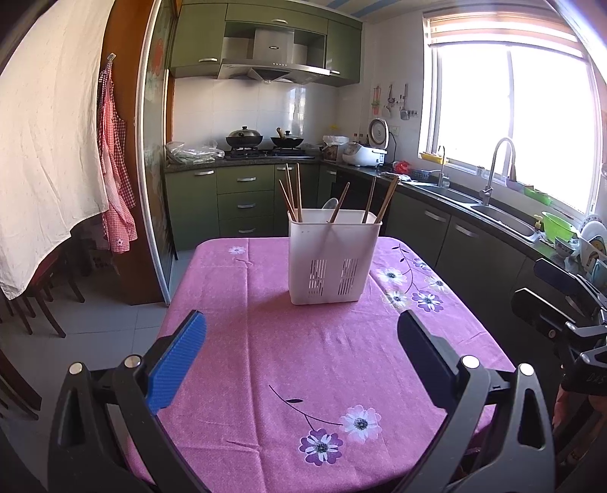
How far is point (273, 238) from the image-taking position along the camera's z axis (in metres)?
0.640

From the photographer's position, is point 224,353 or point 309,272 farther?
point 309,272

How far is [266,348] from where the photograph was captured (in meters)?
0.316

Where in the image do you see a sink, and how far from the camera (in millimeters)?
(497, 212), 939 millimeters

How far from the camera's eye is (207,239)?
1.851 meters

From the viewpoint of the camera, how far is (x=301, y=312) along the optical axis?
15.44 inches

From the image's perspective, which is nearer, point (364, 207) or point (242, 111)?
point (364, 207)

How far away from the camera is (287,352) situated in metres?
0.314

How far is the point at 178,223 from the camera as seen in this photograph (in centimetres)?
169.0

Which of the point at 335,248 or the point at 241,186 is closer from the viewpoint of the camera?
the point at 335,248

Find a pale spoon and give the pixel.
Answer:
(331,204)

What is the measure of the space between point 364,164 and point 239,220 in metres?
1.095

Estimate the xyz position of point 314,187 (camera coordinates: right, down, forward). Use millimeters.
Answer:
(115, -530, 1996)

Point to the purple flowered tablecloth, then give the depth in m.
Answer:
[304,360], 0.302 m

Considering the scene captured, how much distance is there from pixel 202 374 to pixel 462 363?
0.304 metres

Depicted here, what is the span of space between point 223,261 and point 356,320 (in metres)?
0.324

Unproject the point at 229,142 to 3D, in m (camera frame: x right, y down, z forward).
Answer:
(-0.608, -0.906, 1.776)

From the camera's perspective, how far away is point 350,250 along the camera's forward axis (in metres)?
0.361

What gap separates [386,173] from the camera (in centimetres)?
133.4

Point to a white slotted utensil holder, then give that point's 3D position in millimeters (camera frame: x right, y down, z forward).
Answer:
(334, 258), at (52, 16, 365)

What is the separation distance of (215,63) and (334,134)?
4.808ft
